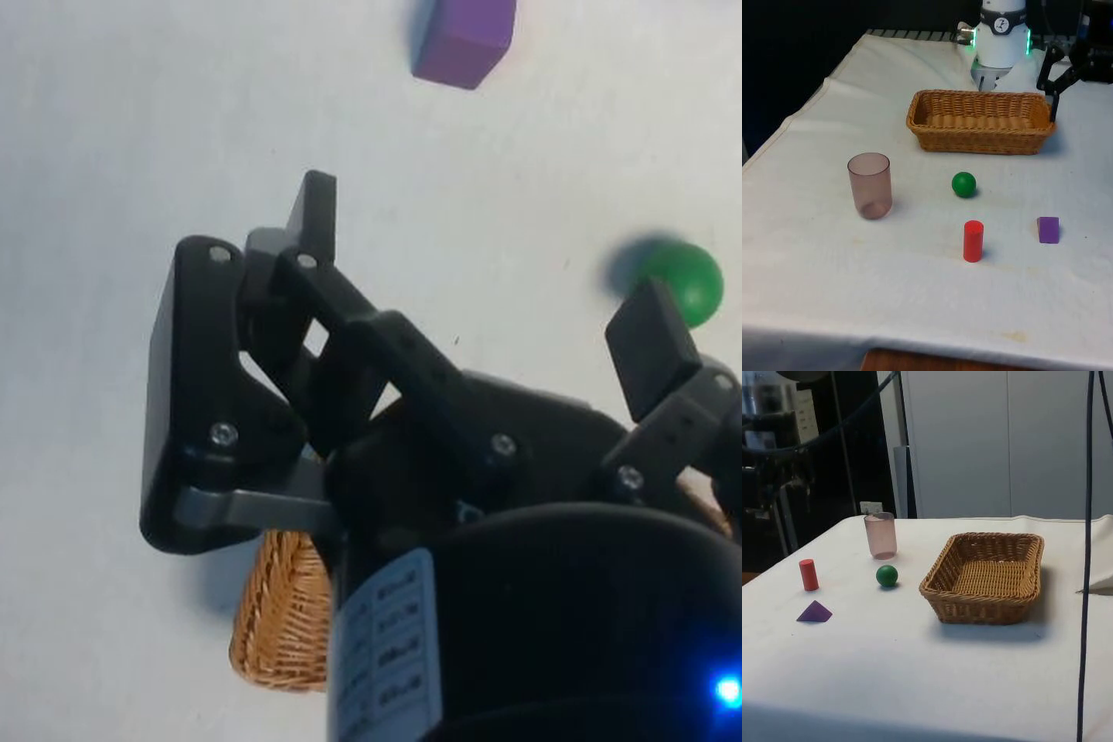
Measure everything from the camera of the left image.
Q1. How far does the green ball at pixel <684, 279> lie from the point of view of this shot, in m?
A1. 0.450 meters.

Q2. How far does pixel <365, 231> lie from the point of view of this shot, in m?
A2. 0.456 meters.

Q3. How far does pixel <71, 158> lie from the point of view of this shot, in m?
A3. 0.419 meters.

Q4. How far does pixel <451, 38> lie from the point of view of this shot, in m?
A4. 0.372 meters.

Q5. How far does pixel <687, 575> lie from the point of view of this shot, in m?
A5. 0.113 meters.

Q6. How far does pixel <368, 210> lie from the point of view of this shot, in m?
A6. 0.449 meters.

